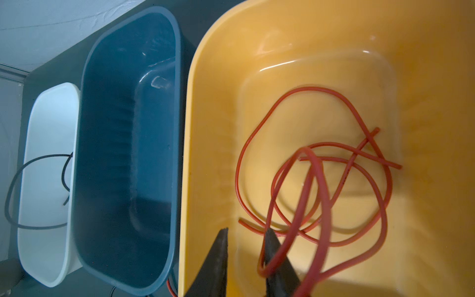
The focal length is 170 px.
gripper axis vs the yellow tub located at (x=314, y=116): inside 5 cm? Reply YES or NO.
NO.

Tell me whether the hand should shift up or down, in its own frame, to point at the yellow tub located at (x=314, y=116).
Up.

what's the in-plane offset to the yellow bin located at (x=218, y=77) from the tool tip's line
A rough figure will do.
Left by 2 cm and up by 7 cm.

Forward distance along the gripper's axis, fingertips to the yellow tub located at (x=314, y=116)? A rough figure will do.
8 cm.

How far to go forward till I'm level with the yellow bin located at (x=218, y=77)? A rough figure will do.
10 cm.

